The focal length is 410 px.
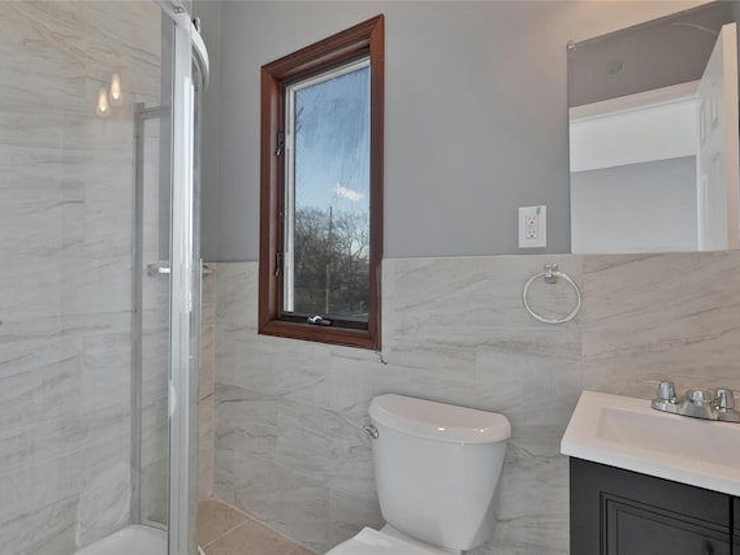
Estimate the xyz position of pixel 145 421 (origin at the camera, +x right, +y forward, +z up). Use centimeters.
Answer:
(-67, 123, -43)

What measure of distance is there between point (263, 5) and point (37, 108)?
129cm

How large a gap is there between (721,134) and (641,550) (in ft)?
3.16

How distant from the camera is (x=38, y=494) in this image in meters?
1.10

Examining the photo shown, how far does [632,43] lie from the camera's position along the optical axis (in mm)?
1138

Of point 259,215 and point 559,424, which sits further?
point 259,215

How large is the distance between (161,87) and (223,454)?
5.61 feet

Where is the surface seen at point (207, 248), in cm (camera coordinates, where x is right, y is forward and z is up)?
(-84, 213, 15)

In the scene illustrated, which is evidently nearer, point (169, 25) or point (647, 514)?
point (647, 514)

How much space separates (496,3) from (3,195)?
1507 millimetres

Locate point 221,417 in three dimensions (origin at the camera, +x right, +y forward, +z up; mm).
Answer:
(-751, 2096, -712)

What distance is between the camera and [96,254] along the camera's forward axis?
3.84 feet

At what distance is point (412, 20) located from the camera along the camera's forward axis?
1487 mm

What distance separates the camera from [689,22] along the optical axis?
1072 millimetres

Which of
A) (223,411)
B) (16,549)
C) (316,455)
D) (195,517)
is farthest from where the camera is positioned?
(223,411)

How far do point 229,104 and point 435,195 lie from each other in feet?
4.35

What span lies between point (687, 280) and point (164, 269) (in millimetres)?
1410

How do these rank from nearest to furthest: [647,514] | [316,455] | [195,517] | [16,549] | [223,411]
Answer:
[647,514] → [16,549] → [195,517] → [316,455] → [223,411]

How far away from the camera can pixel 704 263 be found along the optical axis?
1.03m

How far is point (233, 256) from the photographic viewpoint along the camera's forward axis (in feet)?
6.85

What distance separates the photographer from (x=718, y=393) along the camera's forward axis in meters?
0.93

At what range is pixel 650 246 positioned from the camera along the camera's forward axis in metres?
1.10

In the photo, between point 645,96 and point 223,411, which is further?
point 223,411
